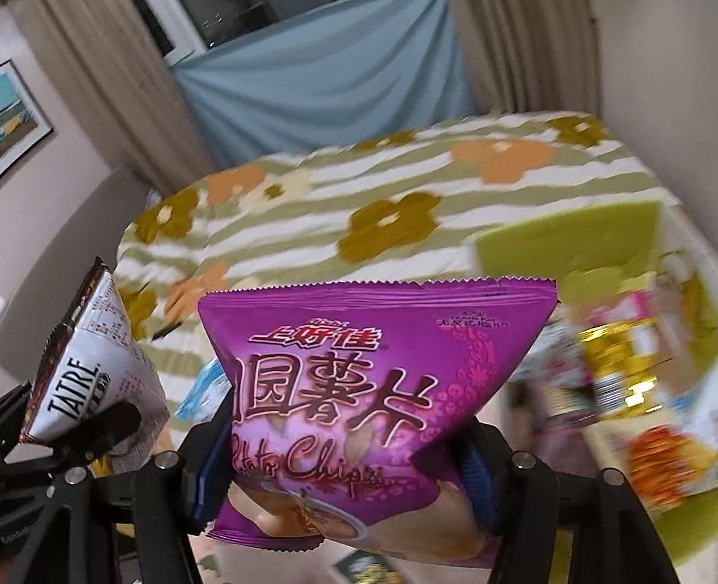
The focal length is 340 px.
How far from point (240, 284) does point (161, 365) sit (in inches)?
12.52

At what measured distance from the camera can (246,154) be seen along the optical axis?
4.881ft

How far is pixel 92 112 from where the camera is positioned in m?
0.99

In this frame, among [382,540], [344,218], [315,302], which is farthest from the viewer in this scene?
[344,218]

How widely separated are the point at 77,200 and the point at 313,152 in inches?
43.33

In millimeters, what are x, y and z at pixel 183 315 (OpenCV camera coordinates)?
(-520, 65, 895)

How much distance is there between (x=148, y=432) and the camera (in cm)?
14.2

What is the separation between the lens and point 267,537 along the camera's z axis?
9.9cm

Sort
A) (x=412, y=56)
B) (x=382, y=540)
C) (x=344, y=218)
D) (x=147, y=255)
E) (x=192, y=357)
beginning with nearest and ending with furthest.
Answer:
(x=382, y=540)
(x=192, y=357)
(x=344, y=218)
(x=147, y=255)
(x=412, y=56)

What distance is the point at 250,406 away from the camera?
3.36 inches

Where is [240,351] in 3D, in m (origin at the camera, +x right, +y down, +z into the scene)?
(-0.037, 0.018, 0.098)

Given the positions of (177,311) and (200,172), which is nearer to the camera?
(177,311)

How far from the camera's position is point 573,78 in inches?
36.83

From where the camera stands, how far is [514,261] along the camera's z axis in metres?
0.30

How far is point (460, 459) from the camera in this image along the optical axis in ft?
0.28

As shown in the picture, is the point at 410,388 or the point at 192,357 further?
the point at 192,357

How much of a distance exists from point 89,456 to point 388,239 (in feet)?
2.39

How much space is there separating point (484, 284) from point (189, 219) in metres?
1.23

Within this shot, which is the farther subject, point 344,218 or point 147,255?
point 147,255

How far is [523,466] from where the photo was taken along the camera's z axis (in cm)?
6.9

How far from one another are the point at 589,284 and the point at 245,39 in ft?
4.84

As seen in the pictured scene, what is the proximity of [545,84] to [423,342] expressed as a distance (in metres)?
1.51

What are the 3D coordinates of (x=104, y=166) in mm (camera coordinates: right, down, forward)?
(-1247, -643, 1216)
